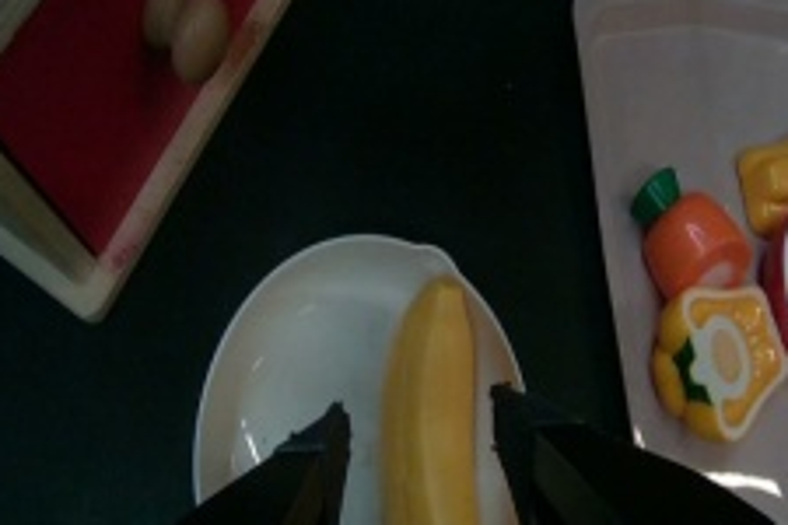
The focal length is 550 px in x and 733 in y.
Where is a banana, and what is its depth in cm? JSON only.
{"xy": [450, 442], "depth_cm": 19.8}
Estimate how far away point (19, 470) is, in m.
0.20
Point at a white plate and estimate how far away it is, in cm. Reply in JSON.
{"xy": [271, 407], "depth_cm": 21.5}
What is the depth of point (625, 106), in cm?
27.9
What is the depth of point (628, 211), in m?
0.27
